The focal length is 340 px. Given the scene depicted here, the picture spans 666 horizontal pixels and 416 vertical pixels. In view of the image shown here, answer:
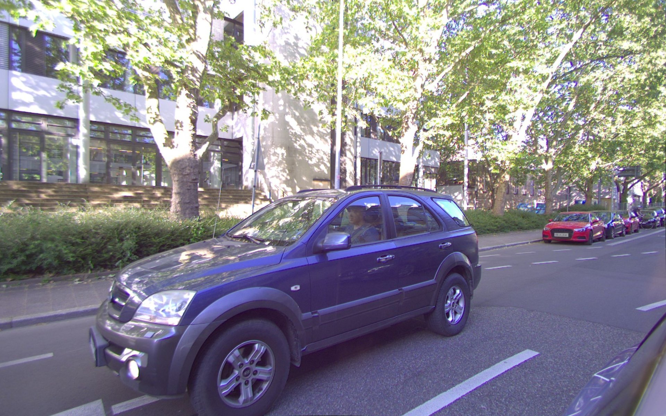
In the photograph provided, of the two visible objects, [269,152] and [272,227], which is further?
[269,152]

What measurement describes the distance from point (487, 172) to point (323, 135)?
95.4ft

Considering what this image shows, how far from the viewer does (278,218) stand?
3385 mm

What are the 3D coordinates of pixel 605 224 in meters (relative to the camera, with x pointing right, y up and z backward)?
(13.11, -0.94, -16.29)

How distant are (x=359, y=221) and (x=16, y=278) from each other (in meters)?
6.42

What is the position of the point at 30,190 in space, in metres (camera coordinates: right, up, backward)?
(-10.67, 0.46, -12.31)

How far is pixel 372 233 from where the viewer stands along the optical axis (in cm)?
363

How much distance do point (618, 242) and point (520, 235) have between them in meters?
3.73

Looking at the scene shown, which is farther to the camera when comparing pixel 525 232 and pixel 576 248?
pixel 525 232

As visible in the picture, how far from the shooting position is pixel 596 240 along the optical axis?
15.9 metres

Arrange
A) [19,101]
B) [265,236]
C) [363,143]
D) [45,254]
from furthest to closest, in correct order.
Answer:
[363,143]
[19,101]
[45,254]
[265,236]

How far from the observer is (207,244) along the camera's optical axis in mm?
3092

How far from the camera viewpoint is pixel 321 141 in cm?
2064

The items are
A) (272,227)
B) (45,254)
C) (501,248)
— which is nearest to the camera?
(272,227)

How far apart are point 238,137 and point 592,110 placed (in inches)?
1081

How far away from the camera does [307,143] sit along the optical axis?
20.0 m

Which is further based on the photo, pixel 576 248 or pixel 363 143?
pixel 363 143

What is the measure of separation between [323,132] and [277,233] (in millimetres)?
18112

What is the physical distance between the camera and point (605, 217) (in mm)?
16524

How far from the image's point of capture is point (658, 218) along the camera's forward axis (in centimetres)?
2733

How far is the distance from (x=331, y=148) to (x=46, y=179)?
46.6ft

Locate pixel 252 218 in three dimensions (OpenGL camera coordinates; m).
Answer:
(-0.85, -0.15, -3.86)

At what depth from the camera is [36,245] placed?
20.5 ft
